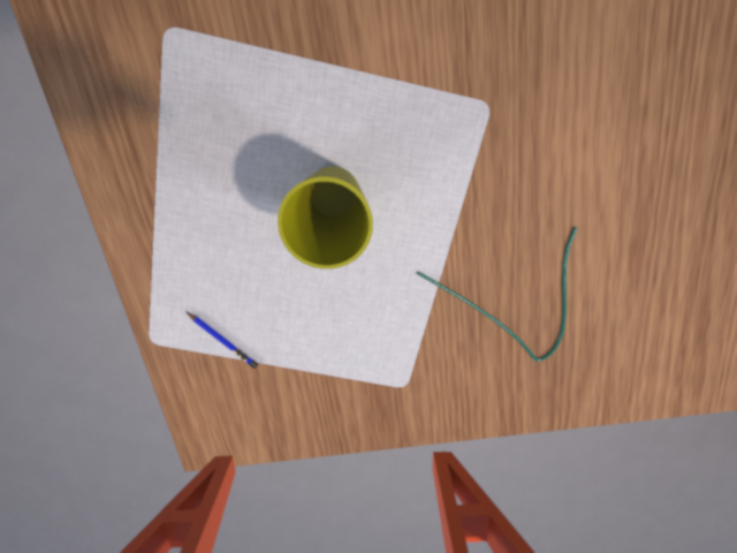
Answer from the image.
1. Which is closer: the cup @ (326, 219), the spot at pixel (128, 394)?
Going with the cup @ (326, 219).
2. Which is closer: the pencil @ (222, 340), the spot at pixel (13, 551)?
Going with the pencil @ (222, 340).
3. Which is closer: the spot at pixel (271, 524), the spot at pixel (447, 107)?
Going with the spot at pixel (447, 107).
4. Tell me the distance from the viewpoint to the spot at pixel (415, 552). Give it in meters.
Depth: 1.88 m.
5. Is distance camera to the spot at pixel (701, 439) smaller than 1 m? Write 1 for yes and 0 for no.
0
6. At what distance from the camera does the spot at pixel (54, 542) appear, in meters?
Maybe 1.84 m.
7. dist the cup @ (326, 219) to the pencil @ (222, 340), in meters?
~0.17 m
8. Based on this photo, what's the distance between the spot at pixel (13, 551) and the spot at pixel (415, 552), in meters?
About 1.58 m.
